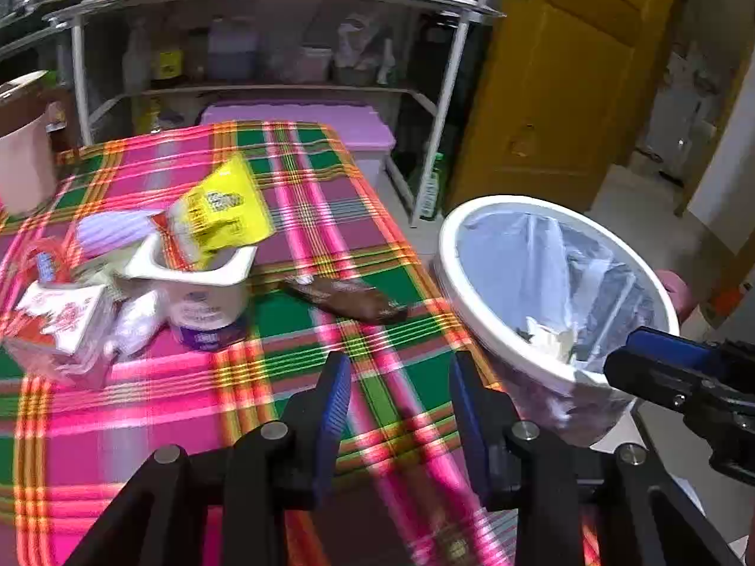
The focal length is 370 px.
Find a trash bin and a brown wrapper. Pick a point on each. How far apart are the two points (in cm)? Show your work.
Trash bin: at (520, 264), depth ≈ 40.8 cm
Brown wrapper: at (352, 299), depth ≈ 22.1 cm
Offset across the image ≈ 16.8 cm
Depth offset = 40.8 - 22.1 = 18.7 cm
Total distance = √(offset across the image² + depth offset²) = √(16.8² + 18.7²) = 25.1 cm
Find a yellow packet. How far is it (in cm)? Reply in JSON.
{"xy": [224, 211], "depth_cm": 16.2}
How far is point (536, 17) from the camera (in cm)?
84.9
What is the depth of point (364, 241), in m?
0.286
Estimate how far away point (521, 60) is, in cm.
94.0
